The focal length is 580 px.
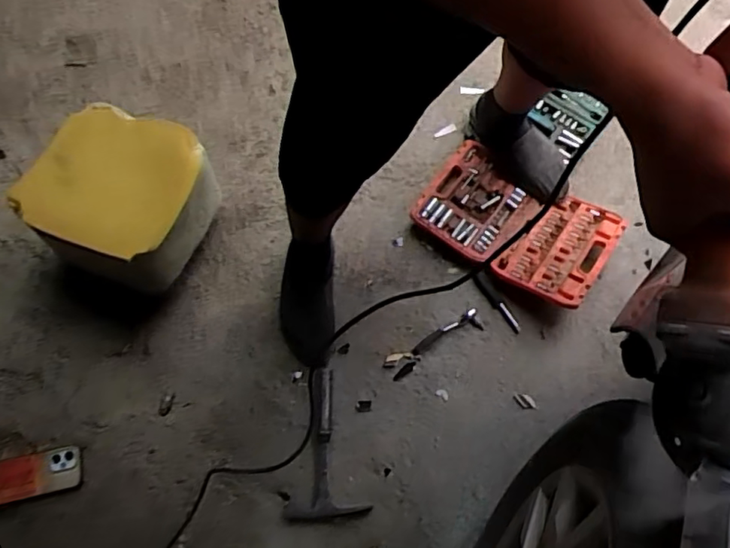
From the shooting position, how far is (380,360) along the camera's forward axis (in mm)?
1129

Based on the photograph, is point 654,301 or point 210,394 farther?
point 210,394

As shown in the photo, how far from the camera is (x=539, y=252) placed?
1156 millimetres

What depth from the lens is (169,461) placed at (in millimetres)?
1045

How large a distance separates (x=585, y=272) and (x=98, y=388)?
95.2 centimetres

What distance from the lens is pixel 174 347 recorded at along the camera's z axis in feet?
3.697

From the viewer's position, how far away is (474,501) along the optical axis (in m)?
1.049

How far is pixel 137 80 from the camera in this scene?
137.1cm

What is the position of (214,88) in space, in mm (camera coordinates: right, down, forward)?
(-353, -437, 1386)

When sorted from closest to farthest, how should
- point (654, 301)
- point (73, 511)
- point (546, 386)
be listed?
point (654, 301)
point (73, 511)
point (546, 386)

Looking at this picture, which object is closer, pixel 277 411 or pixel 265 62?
pixel 277 411

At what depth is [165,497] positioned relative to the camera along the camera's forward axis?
1.037m

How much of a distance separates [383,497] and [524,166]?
71.8cm

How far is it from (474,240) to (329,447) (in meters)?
0.500

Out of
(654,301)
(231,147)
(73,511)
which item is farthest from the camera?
(231,147)

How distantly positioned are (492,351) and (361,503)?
14.93 inches

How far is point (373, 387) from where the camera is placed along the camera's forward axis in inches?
43.85

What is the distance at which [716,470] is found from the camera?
39.3 centimetres

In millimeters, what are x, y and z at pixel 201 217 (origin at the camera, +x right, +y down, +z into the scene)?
(-313, -108, 1133)

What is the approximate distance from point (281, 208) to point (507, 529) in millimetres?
758

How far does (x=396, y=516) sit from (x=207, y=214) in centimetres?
67.3

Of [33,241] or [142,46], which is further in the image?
[142,46]

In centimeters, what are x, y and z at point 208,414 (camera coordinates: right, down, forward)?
(-28.8, 26.0, 108.8)
